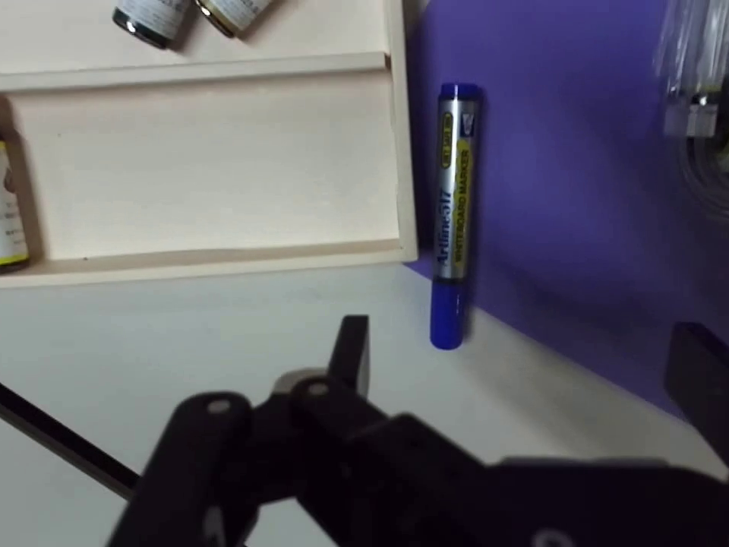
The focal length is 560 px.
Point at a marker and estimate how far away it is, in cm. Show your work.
Pixel: (455, 213)
Edges: (446, 349), (461, 84)
Apparent span = √((461 − 446)² + (349 − 84)²) = 265 px
Real span ≈ 13.2 cm
Distance = focal length × real span ÷ apparent span = 560 × 13.2 ÷ 265 = 27.9 cm
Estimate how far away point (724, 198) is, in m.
0.269
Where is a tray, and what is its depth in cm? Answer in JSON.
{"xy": [217, 171], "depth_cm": 26.9}
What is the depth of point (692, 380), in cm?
14.7
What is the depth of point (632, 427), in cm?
31.7
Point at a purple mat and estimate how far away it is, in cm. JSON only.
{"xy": [566, 191], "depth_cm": 27.7}
